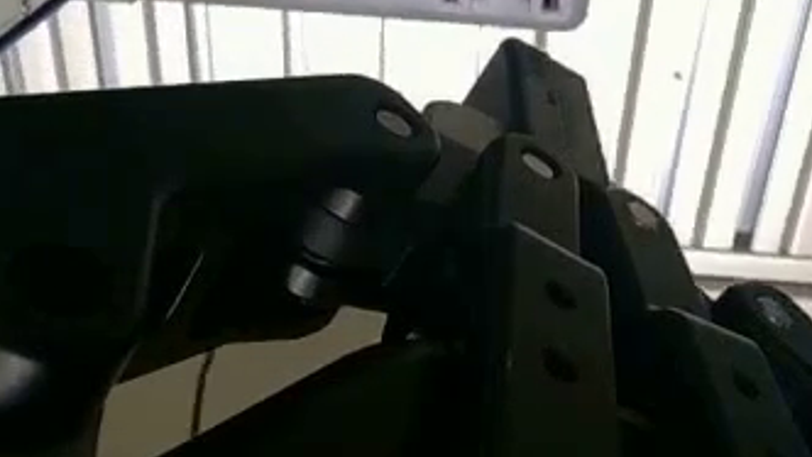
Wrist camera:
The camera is 0.354 m above the table.
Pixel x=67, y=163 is 0.285 m above the table.
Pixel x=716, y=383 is 0.288 m above the table.
